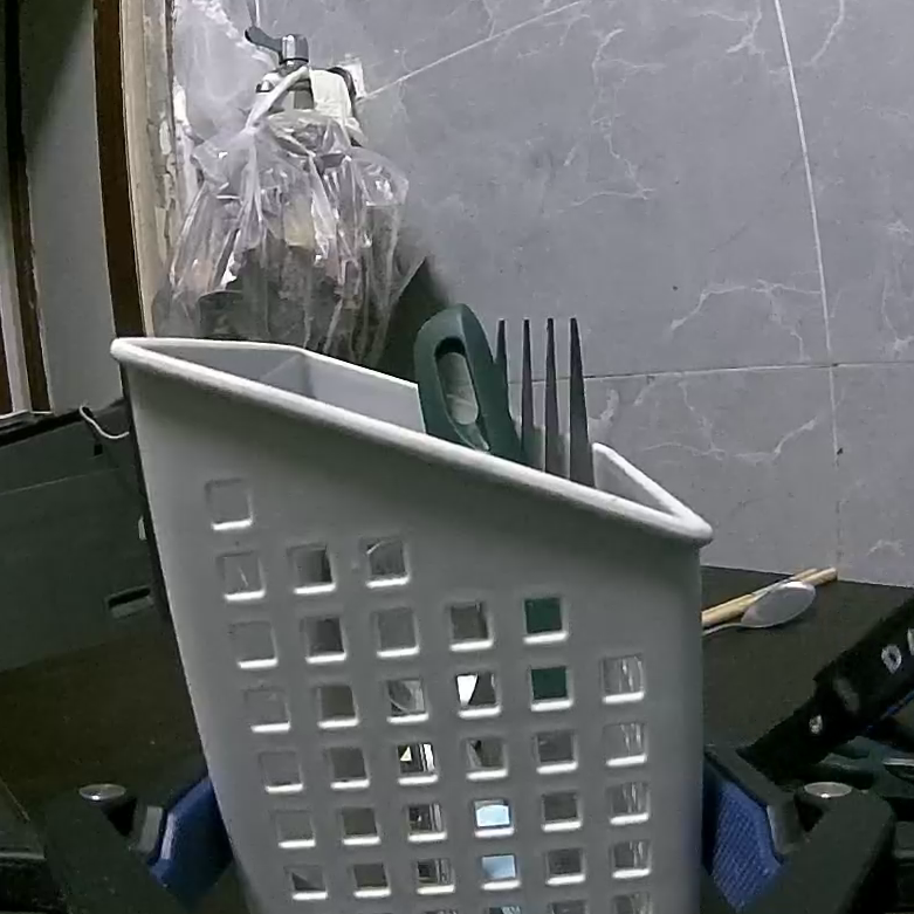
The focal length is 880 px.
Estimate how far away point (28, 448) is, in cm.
110.3
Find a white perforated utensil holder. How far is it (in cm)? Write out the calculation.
Position in the image: (446, 654)
Edges: (182, 662), (699, 677)
Size in the image = sqrt((699 - 182)^2 + (677 - 662)^2) = 517 px
True size: about 6.9 cm
Depth = focal length * true size / size in the image = 880 * 6.9 / 517 = 11.7 cm
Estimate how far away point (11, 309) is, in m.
1.739
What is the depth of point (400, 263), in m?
0.692
